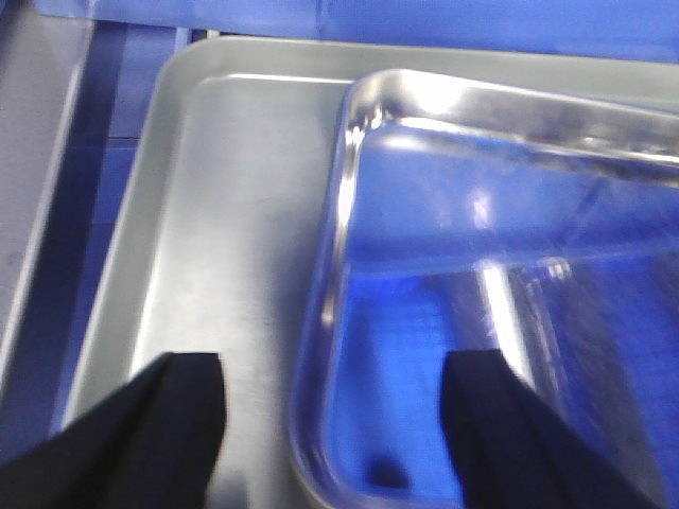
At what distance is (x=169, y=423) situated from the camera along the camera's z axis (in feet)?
0.271

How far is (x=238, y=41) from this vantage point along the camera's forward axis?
0.724 ft

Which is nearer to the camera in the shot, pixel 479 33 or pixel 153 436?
pixel 153 436

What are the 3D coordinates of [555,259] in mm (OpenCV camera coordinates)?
(99, 12, 229)

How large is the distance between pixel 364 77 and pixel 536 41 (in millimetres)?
87

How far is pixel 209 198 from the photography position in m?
0.208

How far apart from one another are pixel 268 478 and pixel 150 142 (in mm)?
138

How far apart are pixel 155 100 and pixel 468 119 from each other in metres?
0.142

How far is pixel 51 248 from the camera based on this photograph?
0.642 feet

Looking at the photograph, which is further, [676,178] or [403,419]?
[676,178]

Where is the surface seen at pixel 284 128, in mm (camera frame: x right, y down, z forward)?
(-18, -43, 219)

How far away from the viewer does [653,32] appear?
25.0cm

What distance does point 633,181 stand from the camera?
241mm

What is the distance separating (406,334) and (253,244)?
0.070 m

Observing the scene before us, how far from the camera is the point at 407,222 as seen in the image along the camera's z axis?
23.1 cm

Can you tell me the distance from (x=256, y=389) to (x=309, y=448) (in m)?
0.032

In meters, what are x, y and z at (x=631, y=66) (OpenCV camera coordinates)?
(0.141, -0.076, 0.245)

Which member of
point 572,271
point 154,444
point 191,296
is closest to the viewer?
point 154,444

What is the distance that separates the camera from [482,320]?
8.32 inches

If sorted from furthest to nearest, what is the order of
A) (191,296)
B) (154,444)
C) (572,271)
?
(572,271) → (191,296) → (154,444)

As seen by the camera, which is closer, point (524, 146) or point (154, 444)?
point (154, 444)

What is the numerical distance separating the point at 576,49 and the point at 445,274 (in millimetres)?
134

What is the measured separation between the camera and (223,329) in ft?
0.610
